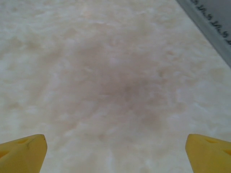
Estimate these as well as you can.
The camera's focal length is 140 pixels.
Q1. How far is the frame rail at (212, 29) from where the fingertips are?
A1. 36.3 centimeters

